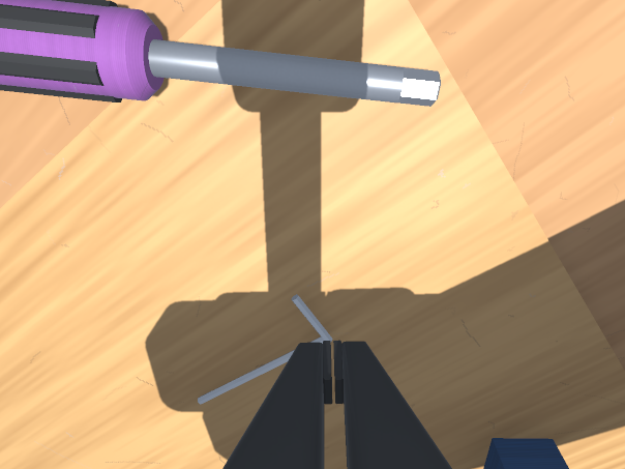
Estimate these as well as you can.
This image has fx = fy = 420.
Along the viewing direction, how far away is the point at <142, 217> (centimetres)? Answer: About 14.4cm.
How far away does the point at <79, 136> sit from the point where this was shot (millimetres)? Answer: About 132mm.
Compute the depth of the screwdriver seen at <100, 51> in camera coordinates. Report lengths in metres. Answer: About 0.100m.
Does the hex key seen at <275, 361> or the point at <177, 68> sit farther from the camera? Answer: The hex key seen at <275, 361>.
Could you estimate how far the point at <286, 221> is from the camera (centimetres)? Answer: About 14.3cm.
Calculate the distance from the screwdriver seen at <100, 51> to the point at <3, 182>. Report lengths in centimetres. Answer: About 7.2cm.
